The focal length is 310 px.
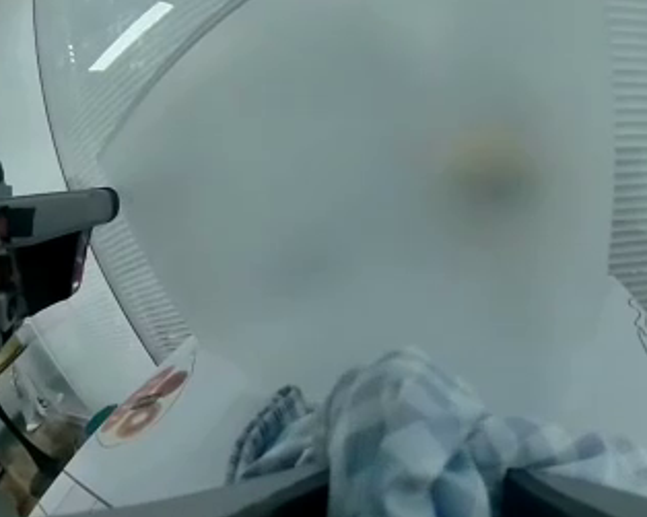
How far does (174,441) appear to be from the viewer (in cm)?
26.3

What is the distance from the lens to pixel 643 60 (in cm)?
31.5

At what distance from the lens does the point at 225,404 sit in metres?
0.291

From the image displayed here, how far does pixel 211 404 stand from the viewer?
29.9cm

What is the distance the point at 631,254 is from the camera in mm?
406

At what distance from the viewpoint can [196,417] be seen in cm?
28.8

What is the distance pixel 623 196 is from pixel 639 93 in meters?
0.192

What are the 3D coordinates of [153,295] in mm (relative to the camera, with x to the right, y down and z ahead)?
(-529, 98, 972)

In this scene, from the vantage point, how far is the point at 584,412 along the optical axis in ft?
0.390

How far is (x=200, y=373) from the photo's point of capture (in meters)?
0.367

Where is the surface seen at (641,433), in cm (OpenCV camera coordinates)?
(15.7, 8.7, 8.6)

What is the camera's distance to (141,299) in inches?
39.52

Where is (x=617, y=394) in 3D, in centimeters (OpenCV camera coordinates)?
(16.7, 7.6, 11.5)

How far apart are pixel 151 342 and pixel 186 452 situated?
3.146 ft
